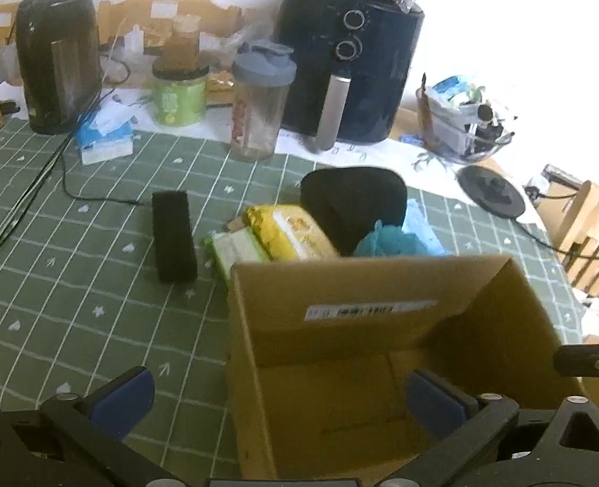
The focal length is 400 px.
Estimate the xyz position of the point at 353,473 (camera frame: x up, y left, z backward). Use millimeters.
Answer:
(-215, -54, -328)

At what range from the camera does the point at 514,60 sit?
33.04 inches

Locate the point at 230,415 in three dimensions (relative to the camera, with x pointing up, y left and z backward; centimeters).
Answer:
(-16.4, 6.5, -35.1)

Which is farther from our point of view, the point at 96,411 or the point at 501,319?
the point at 501,319

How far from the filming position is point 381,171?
1.588 feet

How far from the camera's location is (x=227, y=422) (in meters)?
0.345

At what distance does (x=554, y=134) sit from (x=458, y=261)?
3.070 ft

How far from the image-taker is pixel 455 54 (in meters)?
0.865

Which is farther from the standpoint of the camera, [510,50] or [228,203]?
[510,50]

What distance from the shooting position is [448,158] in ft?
2.515

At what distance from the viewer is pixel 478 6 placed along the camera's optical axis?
2.524ft

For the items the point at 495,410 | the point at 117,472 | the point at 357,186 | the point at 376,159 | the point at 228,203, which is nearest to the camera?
the point at 117,472

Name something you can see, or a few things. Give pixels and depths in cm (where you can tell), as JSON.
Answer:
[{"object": "cable", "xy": [2, 240]}, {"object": "tissue pack", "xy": [106, 141], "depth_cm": 55.8}, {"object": "green-white pack", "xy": [234, 250], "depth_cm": 44.3}, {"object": "green jar", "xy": [178, 95], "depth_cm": 61.0}, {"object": "kettle", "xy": [58, 58], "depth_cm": 52.2}, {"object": "green checked table", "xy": [18, 266], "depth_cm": 41.1}]

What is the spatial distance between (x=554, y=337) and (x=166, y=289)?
40.5 cm

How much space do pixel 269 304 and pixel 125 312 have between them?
0.659 feet

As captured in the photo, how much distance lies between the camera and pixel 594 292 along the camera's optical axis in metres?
0.735

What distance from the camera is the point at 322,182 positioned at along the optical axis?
1.604 feet

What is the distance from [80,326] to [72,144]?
1.207 ft
